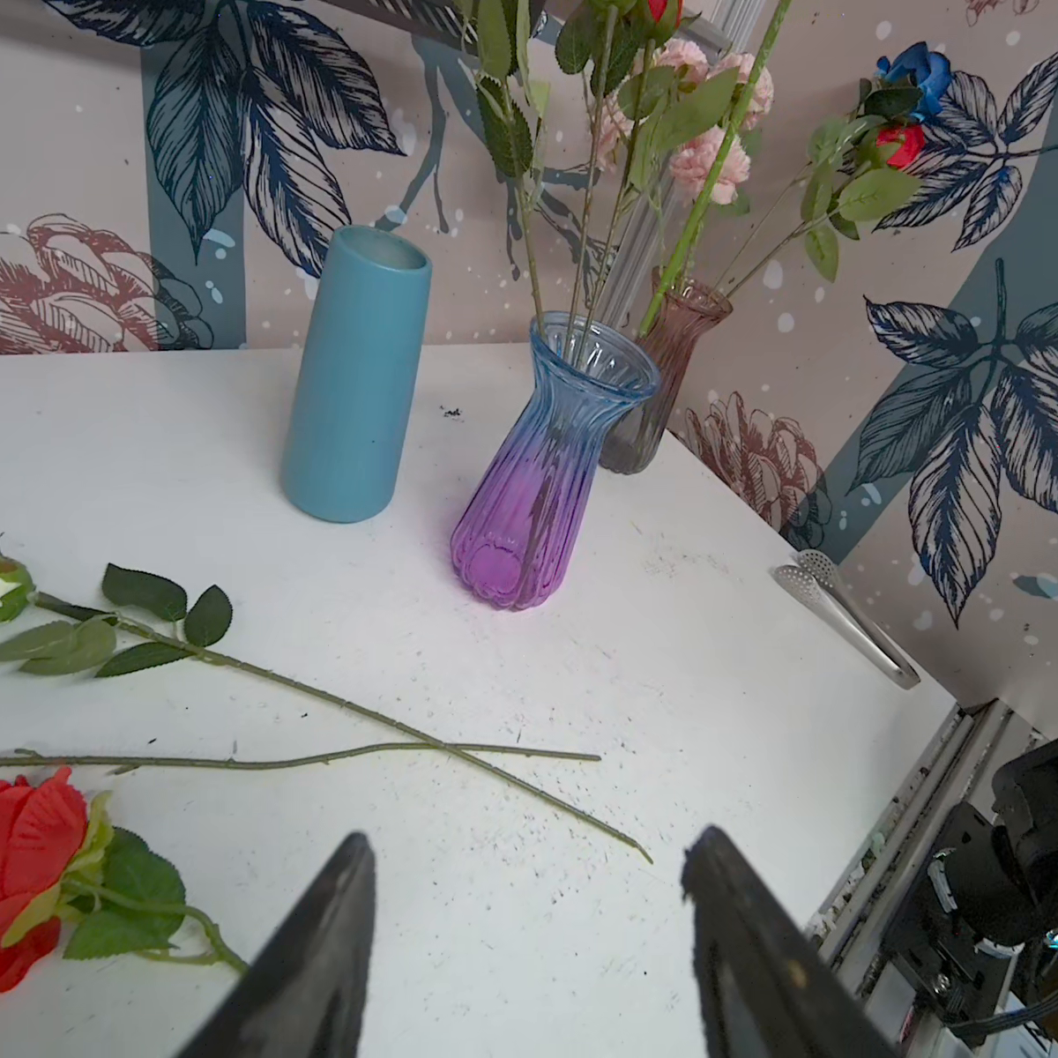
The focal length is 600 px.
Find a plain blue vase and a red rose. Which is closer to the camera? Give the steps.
Plain blue vase: at (372, 288), depth ≈ 41.0 cm
Red rose: at (8, 839), depth ≈ 25.8 cm
Compare the depths: 25.8 < 41.0
Answer: red rose
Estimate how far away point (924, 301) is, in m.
0.67
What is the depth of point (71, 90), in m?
0.47
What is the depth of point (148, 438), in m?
0.52
